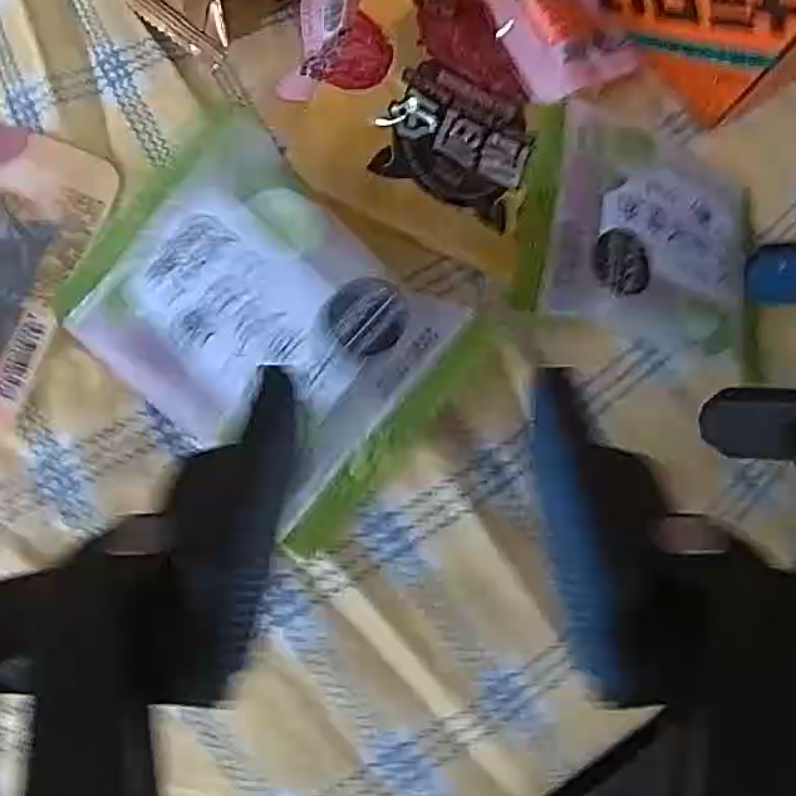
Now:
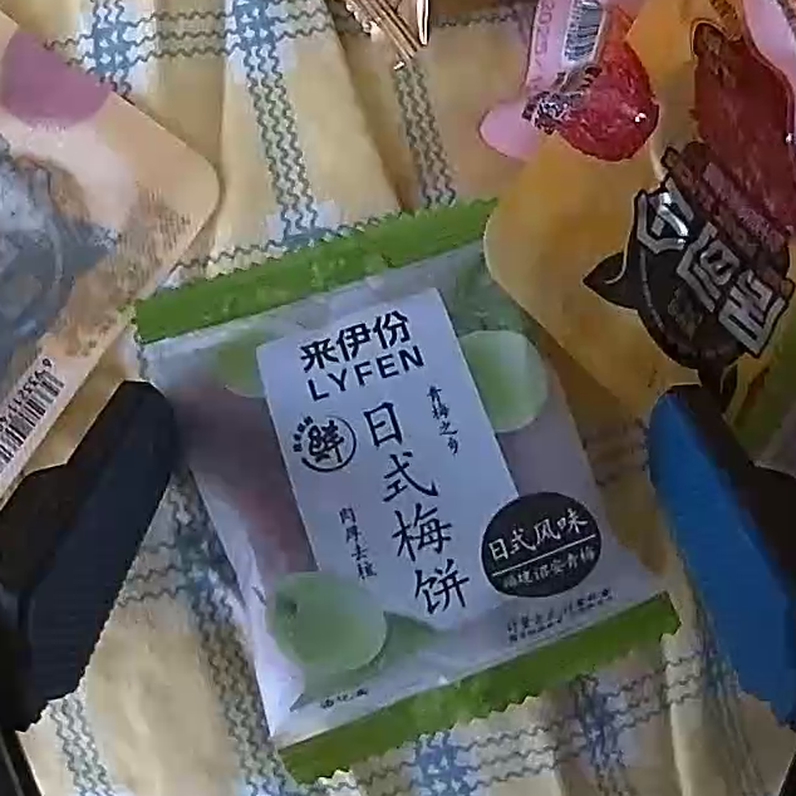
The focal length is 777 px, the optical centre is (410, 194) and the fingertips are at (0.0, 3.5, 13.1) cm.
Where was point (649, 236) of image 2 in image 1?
[407, 129]
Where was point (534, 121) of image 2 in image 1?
[309, 76]
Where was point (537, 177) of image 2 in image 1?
[318, 111]
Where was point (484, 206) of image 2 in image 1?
[287, 140]
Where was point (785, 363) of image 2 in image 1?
[537, 196]
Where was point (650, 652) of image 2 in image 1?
[514, 413]
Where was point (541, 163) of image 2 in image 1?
[318, 102]
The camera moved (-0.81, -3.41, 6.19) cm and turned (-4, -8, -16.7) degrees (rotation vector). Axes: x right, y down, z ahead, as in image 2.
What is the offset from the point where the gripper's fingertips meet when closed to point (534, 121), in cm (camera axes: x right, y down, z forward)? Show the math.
In image 1: (309, 76)
Lens distortion: small
Without the rotation = (309, 76) rotated by (4, 8, 16.7) degrees = (462, 13)
Parallax in y = 13 - 121 = -108 px
Pixels from centre = 13 - 194 = -181 px
Depth = (focal length * move down - pixels from centre * move ahead) / parallax = (777 * (-3.41) - (-181) * 6.19) / (-108) = (-2649.57 - (-1120.39)) / (-108) = -1529.18 / (-108) = 14.2 cm
Right of the camera = (x - centre x) * depth / focal length = (534 - 410) * 14.2 / 777 = 2.3 cm
Down from the camera = (y - centre y) * depth / focal length = (121 - 194) * 14.2 / 777 = -1.3 cm
Offset = (right, down, depth) - fingertips = (2.3, -1.3, 14.2) - (0.0, 3.5, 13.1) = (2.3, -4.8, 1.1) cm
Between the fingers? no
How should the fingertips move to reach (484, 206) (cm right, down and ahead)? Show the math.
In image 1: (287, 140)
Lens distortion: small
Without the rotation = (287, 140) rotated by (4, 8, 16.7) degrees = (423, 69)
Parallax in y = 69 - 206 = -137 px
Pixels from centre = 69 - 194 = -125 px
Depth = (focal length * move down - pixels from centre * move ahead) / parallax = (777 * (-3.41) - (-125) * 6.19) / (-137) = (-2649.57 - (-773.75)) / (-137) = -1875.82 / (-137) = 13.7 cm
Right of the camera = (x - centre x) * depth / focal length = (484 - 410) * 13.7 / 777 = 1.3 cm
Down from the camera = (y - centre y) * depth / focal length = (206 - 194) * 13.7 / 777 = 0.2 cm
Offset = (right, down, depth) - fingertips = (1.3, 0.2, 13.7) - (0.0, 3.5, 13.1) = (1.3, -3.3, 0.6) cm
Between the fingers? no
